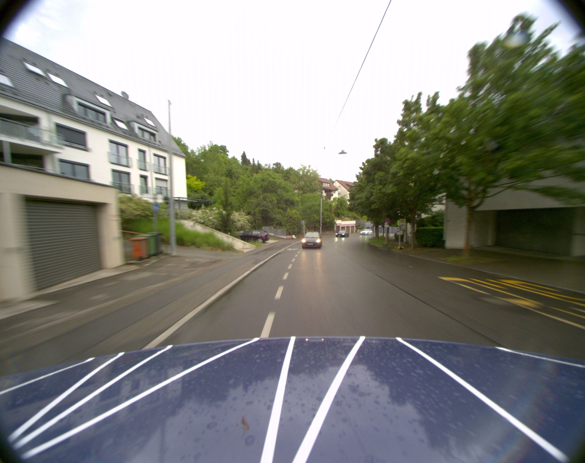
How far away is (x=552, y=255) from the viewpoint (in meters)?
10.9

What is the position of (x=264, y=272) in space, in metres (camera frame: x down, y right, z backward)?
(1.63, -1.23, -8.66)

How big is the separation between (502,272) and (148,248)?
14.4 metres

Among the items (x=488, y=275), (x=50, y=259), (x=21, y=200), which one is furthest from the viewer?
(x=488, y=275)

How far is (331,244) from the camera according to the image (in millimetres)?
23767

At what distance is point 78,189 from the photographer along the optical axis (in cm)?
596

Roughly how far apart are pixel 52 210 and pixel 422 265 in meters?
14.3

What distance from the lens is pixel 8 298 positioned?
415cm

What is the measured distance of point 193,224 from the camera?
1868 cm

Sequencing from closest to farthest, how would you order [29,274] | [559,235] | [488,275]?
[29,274] < [488,275] < [559,235]

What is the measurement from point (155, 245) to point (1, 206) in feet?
16.9

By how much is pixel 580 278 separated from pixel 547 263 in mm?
3062

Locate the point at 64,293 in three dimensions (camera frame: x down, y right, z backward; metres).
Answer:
(1.55, -5.96, -5.35)

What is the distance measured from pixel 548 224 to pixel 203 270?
17.8m

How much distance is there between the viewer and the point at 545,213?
11165 millimetres

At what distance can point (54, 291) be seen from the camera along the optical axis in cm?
540

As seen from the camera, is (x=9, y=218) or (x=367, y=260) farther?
(x=367, y=260)

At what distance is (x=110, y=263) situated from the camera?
7272 mm

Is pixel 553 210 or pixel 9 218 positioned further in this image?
pixel 553 210

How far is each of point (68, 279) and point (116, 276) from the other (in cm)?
120

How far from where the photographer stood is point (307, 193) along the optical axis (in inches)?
2294

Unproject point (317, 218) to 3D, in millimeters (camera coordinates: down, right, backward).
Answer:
(-3505, 5467, -47791)
